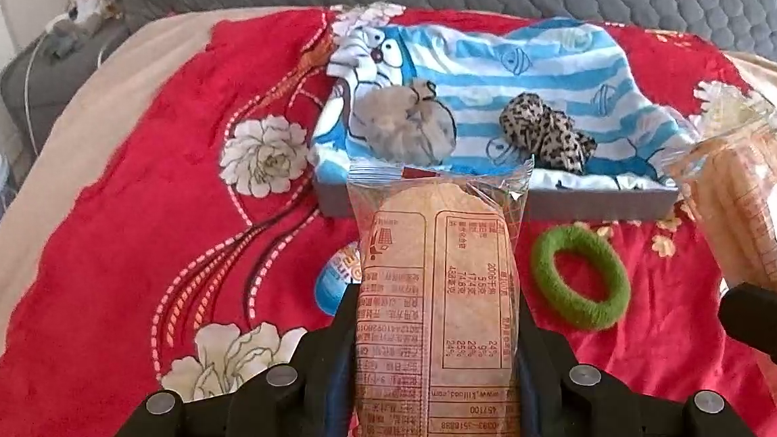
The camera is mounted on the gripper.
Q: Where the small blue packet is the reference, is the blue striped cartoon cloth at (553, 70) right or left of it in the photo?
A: right
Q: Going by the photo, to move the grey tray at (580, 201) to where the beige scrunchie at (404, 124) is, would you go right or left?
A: left
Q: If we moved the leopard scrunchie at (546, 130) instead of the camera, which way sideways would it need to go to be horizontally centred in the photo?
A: left
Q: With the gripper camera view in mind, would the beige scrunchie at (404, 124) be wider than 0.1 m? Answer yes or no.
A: no
